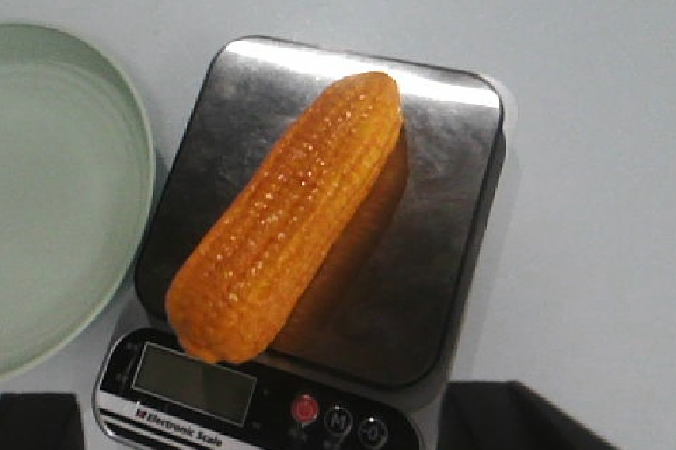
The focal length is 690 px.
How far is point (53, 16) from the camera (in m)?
0.41
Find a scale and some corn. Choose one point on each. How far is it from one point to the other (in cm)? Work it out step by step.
Scale: at (321, 424), depth ≈ 28.8 cm
Corn: at (237, 288), depth ≈ 25.6 cm
Offset in the image plane ≈ 6.8 cm
Depth offset = 28.8 - 25.6 = 3.2 cm
Total distance = sqrt(offset in the image plane^2 + depth offset^2) = sqrt(6.8^2 + 3.2^2) = 7.5 cm
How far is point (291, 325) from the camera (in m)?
0.29
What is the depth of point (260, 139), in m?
0.31
